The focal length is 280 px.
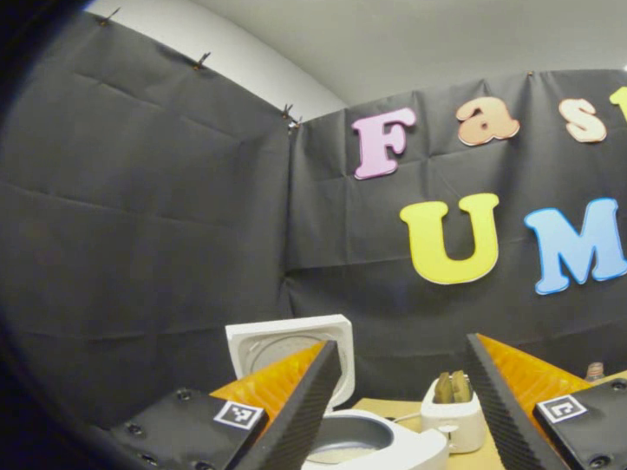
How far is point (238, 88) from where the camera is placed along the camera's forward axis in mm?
1157

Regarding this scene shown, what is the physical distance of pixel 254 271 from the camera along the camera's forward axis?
3.646 ft

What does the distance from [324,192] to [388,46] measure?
203.9 centimetres

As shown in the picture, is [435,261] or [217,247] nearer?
[435,261]

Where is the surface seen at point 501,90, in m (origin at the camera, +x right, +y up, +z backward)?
(0.737, 0.700, -0.808)

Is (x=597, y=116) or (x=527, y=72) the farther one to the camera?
(x=527, y=72)

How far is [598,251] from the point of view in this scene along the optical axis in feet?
1.691

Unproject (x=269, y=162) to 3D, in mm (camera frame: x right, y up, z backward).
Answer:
(-229, 388, -1302)

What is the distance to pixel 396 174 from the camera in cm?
102.5

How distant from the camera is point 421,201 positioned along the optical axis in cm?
93.3

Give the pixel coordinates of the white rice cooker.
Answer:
(381, 467)

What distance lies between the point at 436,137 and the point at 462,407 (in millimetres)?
1044

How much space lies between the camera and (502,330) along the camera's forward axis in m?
0.689

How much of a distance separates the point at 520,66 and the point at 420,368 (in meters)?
3.005

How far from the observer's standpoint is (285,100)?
2317 mm

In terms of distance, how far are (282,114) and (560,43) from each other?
252.0cm

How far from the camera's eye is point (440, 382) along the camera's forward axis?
1.729 feet

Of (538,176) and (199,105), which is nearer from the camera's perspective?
(538,176)
